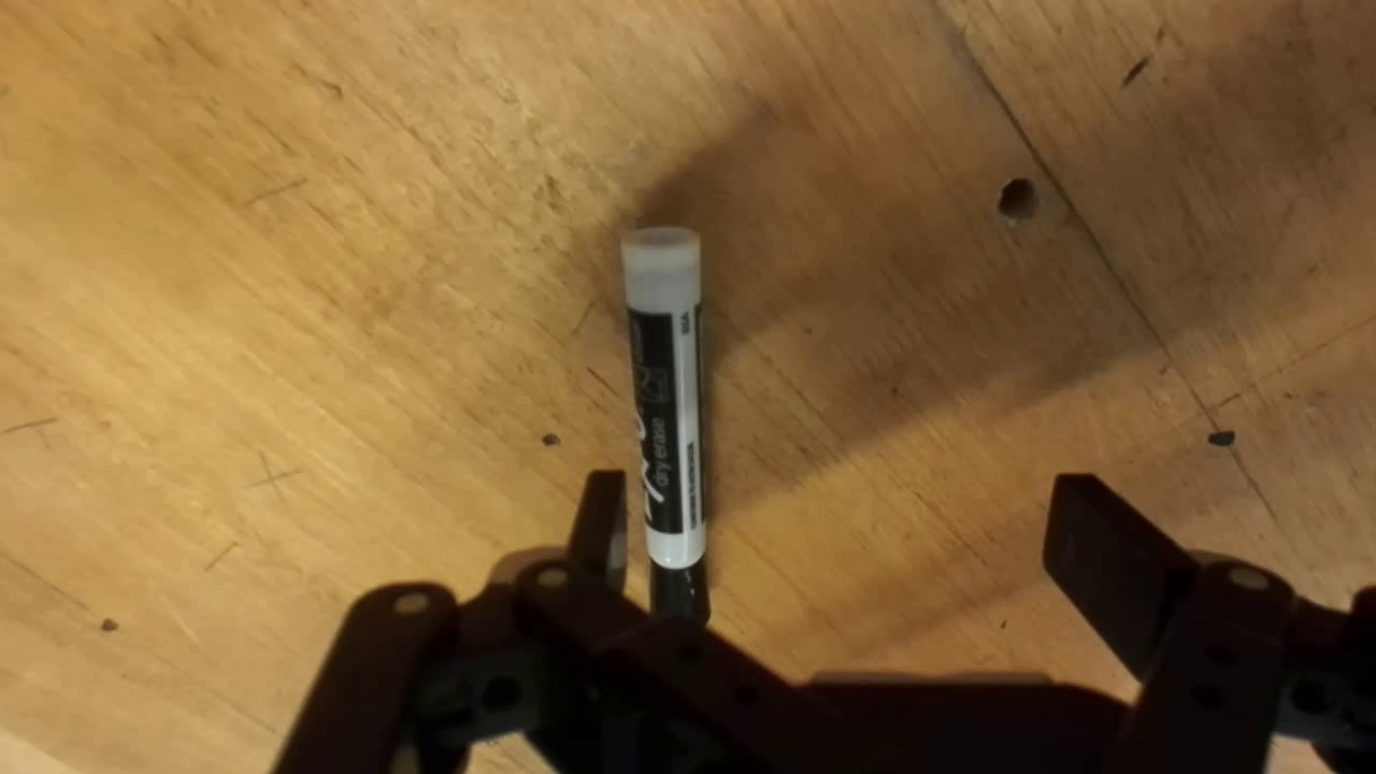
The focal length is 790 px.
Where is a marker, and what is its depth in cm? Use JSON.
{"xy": [661, 251], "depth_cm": 17.6}
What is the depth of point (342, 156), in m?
0.185
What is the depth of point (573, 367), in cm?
20.9
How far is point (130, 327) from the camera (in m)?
0.210
